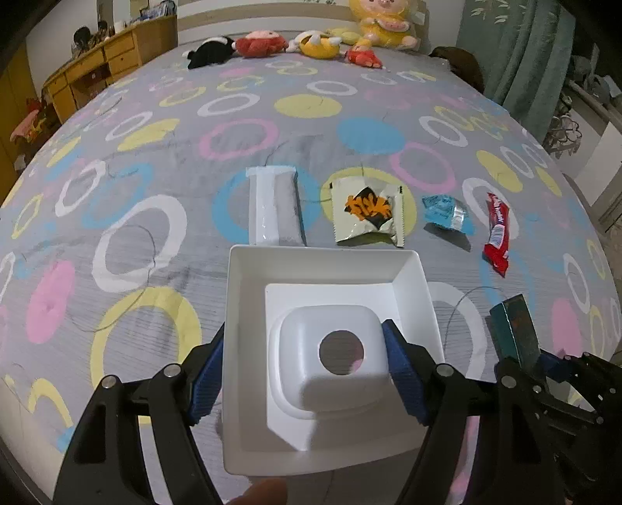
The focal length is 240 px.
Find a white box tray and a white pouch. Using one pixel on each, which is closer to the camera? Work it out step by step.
White box tray: pixel (327, 264), depth ≈ 12.7 cm
White pouch: pixel (274, 206), depth ≈ 18.8 cm
Depths: 12.7 < 18.8
Closer: white box tray
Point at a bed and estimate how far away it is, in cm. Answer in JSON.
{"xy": [156, 155], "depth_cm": 24.5}
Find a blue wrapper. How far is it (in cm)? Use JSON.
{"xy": [445, 212], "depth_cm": 19.3}
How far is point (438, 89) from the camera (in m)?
0.531
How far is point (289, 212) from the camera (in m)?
0.187
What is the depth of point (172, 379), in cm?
6.3
